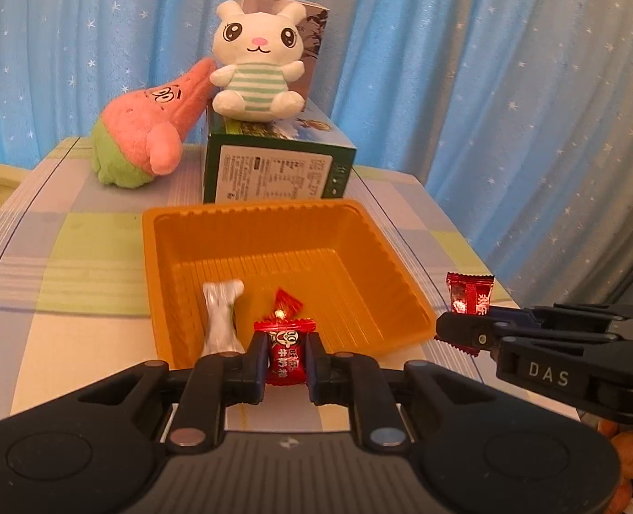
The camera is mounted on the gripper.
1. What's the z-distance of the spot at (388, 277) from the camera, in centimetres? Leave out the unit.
39.4
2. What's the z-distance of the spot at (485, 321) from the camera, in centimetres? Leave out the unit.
17.8
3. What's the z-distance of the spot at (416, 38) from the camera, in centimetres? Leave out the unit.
62.4
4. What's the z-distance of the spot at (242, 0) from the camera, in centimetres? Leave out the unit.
38.5
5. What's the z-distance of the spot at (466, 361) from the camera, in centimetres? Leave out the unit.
39.2
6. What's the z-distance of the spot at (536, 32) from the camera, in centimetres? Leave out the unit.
55.3
